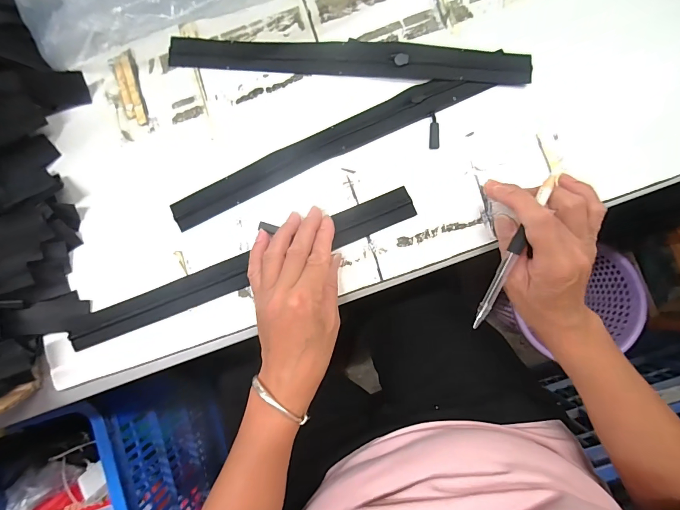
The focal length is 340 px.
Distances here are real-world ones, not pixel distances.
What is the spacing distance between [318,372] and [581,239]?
24.2 cm

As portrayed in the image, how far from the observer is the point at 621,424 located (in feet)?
0.988

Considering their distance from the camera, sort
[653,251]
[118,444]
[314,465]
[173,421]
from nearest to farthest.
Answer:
1. [314,465]
2. [118,444]
3. [173,421]
4. [653,251]

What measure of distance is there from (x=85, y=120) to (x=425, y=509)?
471 mm

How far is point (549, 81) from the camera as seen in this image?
12.51 inches

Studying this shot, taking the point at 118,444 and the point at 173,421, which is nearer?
the point at 118,444

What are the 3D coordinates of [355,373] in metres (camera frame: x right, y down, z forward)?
(0.019, 0.144, 0.415)

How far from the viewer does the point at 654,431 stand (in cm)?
28.7

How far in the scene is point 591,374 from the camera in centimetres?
30.7

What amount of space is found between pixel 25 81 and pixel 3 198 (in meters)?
0.111

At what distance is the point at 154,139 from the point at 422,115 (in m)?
0.266

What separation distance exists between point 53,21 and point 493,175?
0.424m

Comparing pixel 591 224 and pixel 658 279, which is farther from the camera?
pixel 658 279

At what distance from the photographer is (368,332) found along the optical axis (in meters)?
0.423

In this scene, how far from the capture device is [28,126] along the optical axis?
1.102 feet

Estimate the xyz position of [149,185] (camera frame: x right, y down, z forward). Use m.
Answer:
(-0.190, -0.069, 0.339)

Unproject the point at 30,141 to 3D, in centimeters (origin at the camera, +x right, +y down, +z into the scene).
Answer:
(-30.6, -11.2, 33.7)

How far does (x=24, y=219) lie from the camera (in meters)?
0.317

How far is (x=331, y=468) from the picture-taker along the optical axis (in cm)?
38.1

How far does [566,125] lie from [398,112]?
154mm

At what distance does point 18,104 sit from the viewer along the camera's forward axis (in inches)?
12.50

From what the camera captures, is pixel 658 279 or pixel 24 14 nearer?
pixel 24 14

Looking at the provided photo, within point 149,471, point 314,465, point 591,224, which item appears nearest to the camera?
point 591,224
